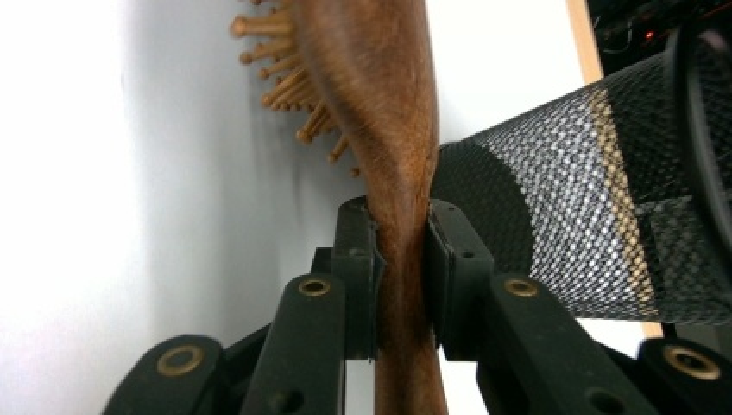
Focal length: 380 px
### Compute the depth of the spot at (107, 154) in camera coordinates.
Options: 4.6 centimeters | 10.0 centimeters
10.0 centimeters

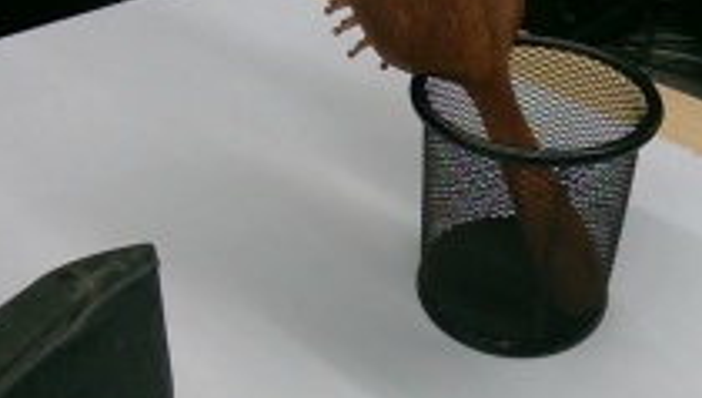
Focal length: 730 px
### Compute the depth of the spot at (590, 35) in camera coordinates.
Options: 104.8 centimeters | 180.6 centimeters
180.6 centimeters

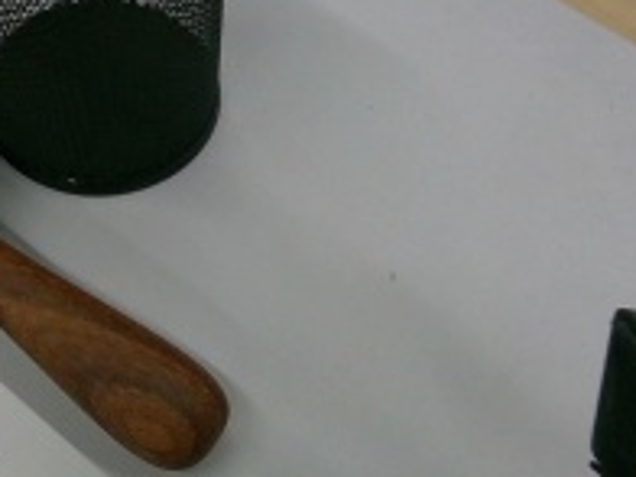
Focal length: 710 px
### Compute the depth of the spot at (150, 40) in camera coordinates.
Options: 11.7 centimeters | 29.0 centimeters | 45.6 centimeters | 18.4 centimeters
18.4 centimeters

